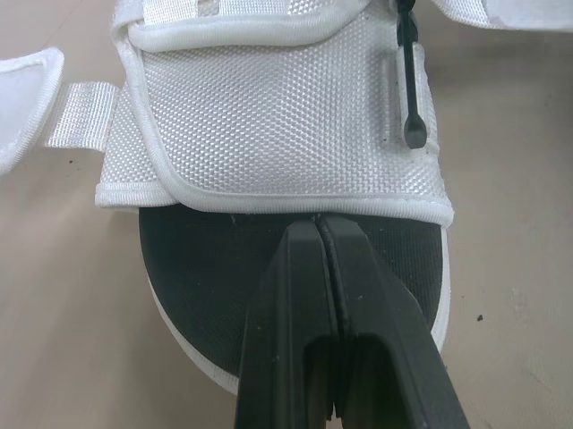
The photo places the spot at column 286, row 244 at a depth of 73 millimeters.
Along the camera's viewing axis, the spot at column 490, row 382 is 99 millimeters out.
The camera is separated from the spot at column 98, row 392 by 125 millimeters.
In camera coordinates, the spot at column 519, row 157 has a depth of 140 millimeters.
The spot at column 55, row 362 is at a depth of 137 millimeters.
